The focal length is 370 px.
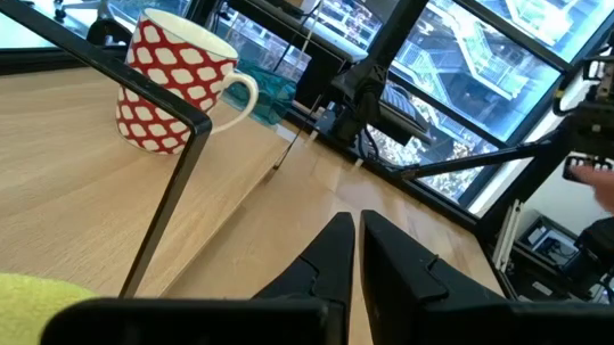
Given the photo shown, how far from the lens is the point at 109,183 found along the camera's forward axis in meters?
0.276

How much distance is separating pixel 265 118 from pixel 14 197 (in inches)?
19.03

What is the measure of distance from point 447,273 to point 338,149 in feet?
2.273

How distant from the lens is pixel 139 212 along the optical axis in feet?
0.871

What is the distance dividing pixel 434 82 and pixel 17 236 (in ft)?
7.468

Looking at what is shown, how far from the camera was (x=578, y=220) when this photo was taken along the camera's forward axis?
9.433 ft

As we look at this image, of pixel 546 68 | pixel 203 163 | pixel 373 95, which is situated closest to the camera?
pixel 203 163

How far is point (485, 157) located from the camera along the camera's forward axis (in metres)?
0.706

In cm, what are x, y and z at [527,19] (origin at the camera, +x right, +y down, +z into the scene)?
(125.3, -86.6, 200.6)

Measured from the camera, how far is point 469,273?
23.38 inches

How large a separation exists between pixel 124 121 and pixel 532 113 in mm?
2482

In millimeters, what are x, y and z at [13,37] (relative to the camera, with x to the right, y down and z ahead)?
(-337, -156, 430)

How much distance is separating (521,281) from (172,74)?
80.1 centimetres

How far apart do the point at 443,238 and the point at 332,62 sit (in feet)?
1.713

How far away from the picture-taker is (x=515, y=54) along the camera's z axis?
208.6cm

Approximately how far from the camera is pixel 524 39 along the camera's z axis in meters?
2.048

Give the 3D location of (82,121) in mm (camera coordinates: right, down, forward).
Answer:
(-194, -45, 324)

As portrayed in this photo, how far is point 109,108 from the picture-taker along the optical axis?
36.5cm

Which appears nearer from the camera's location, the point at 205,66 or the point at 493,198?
the point at 205,66

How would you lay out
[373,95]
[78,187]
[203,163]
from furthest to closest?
[373,95] > [203,163] > [78,187]

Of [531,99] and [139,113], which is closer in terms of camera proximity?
[139,113]

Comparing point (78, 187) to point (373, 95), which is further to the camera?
point (373, 95)

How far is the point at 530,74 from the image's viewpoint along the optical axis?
2121 millimetres
